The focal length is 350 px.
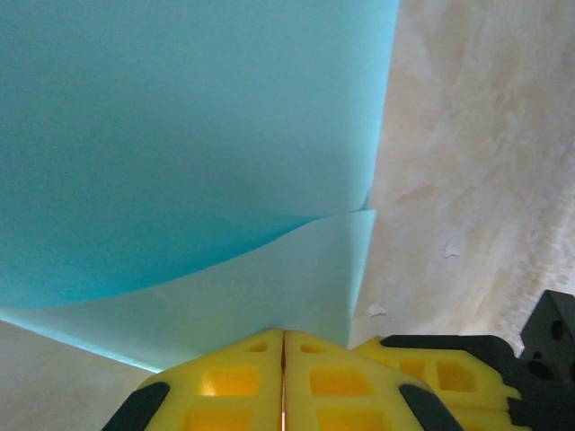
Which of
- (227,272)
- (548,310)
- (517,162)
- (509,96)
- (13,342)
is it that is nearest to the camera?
(13,342)

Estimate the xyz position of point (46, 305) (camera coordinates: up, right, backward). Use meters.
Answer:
(-0.016, -0.043, -0.064)

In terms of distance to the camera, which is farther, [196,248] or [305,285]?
[305,285]

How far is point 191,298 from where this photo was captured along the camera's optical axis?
80 millimetres

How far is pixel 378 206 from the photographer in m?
0.117

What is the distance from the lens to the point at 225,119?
0.074 metres

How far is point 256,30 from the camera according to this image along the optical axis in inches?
2.86

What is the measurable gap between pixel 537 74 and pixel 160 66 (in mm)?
178

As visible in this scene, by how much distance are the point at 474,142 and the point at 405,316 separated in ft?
0.259

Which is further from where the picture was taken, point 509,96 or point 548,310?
point 509,96

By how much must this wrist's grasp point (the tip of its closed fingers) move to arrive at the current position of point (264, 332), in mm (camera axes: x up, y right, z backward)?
(6, -5, 6)

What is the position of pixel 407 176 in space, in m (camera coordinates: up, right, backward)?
(0.015, 0.044, -0.123)

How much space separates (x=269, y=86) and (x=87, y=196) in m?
0.044

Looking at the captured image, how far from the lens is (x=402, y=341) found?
117 millimetres

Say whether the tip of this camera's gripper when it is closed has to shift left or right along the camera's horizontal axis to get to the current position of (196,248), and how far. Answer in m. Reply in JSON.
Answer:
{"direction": "left", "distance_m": 0.020}

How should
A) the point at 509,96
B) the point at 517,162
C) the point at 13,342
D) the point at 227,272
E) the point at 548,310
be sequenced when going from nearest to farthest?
the point at 13,342
the point at 227,272
the point at 548,310
the point at 509,96
the point at 517,162

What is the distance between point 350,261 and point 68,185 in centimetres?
7.9

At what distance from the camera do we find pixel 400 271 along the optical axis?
0.456 feet

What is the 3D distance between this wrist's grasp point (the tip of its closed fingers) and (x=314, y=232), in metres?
0.032

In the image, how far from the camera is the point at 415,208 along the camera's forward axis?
0.132 m

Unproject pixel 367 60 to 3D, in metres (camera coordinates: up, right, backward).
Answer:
(0.042, 0.023, -0.094)

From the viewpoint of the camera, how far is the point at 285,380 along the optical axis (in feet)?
0.219

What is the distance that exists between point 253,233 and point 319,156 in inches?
1.05

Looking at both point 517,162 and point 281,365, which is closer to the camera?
point 281,365

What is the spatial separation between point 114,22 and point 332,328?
0.320 feet

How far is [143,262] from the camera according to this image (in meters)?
0.072

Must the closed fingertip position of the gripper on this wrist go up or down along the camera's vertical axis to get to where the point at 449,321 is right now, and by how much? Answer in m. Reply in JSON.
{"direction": "down", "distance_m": 0.021}
